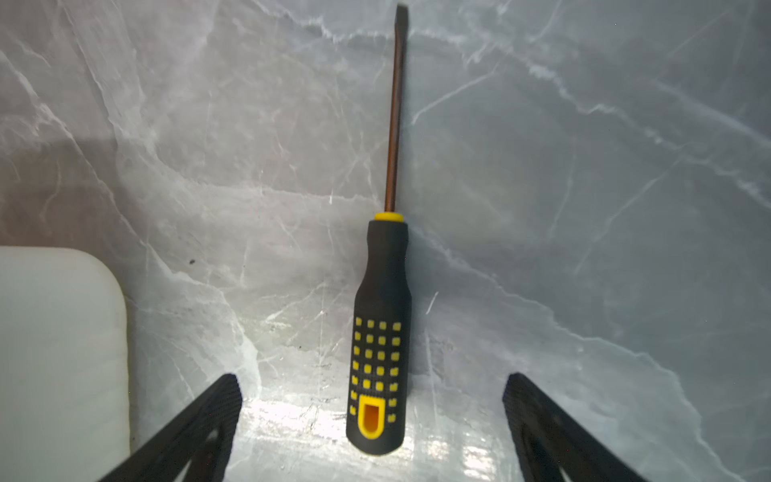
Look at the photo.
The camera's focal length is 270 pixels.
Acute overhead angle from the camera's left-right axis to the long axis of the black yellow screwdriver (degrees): 87
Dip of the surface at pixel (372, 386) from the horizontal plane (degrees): 5
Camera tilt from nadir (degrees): 10
